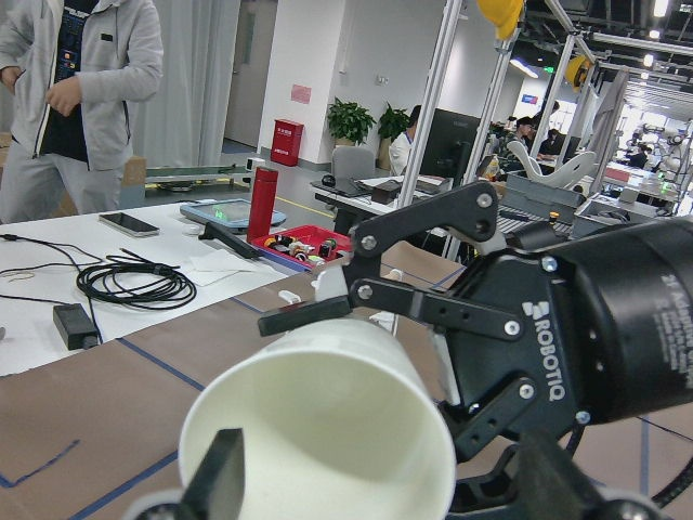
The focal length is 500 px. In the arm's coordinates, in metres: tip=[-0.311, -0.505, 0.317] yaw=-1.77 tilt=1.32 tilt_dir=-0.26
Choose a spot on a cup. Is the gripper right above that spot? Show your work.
Cup: at (348, 439)
Going straight down, the gripper lands at: (388, 441)
Offset right in the picture ≈ -0.009 m
Offset up in the picture ≈ 0.028 m
Picture right, in the arm's axes = (cos(yaw), sin(yaw)) = (cos(-1.77), sin(-1.77)) = (-0.198, -0.980)
Picture up, in the arm's axes = (-sin(yaw), cos(yaw)) = (0.980, -0.198)
Move = offset right × picture right + offset up × picture up = -0.009 × (-0.198, -0.980) + 0.028 × (0.980, -0.198) = (0.029, 0.003) m
Goal = tip + move = (-0.311, -0.505) + (0.029, 0.003) = (-0.282, -0.502) m
Distance to move = √(0.029² + 0.003²) = 0.029 m
Lined up (within 0.02 m)? 0.029 ≥ 0.02, so no
